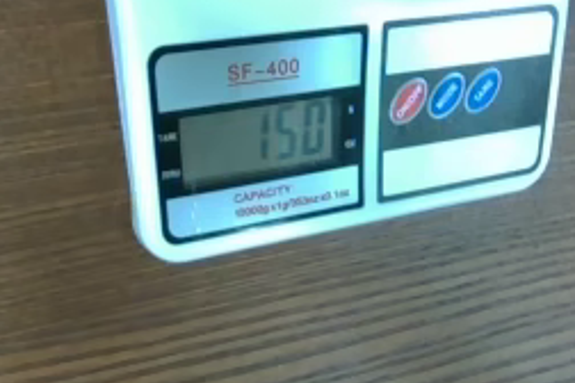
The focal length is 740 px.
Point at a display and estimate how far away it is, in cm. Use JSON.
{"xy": [247, 142], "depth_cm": 21.3}
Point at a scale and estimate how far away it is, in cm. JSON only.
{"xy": [338, 51], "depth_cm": 21.3}
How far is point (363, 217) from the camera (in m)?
0.238
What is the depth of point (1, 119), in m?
0.203
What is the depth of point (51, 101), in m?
0.207
